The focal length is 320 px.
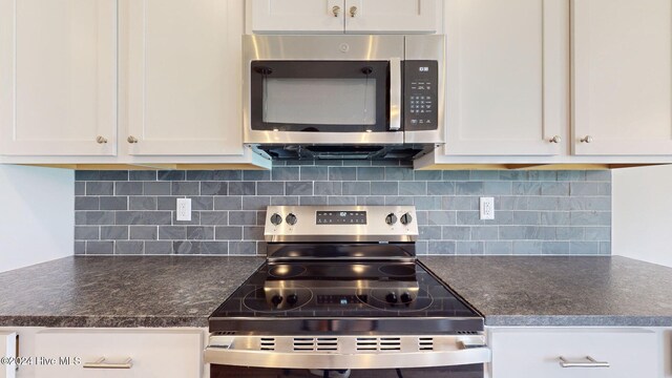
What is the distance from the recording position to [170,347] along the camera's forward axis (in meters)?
0.84

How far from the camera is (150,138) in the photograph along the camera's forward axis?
4.05ft

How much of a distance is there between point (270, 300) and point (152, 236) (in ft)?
3.09

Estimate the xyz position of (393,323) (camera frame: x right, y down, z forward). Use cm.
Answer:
(15, 36, 84)

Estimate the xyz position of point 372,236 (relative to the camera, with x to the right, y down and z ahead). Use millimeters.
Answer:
(172, 226, 1503)

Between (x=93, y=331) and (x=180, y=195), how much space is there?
0.83 meters

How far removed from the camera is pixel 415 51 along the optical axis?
1.17 m

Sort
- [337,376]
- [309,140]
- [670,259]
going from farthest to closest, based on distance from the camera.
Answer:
[670,259], [309,140], [337,376]

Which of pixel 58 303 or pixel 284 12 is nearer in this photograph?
pixel 58 303

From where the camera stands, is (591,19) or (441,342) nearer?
(441,342)

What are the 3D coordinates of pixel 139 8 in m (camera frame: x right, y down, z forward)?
(-0.76, -0.70, 1.23)

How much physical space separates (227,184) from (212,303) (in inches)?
30.9

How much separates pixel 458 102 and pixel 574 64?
460mm

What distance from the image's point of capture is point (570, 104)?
1.23 metres

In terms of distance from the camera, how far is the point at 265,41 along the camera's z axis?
3.84 feet

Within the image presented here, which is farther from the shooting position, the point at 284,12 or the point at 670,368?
the point at 284,12

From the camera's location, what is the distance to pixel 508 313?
33.3 inches

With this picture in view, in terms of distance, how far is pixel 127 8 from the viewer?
4.06 feet

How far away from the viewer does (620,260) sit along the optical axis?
146 centimetres

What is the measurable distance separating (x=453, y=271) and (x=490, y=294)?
30cm

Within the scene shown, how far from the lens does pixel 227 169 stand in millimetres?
1566

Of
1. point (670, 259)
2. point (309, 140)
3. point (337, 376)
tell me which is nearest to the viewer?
point (337, 376)

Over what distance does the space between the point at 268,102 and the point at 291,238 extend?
0.65 meters
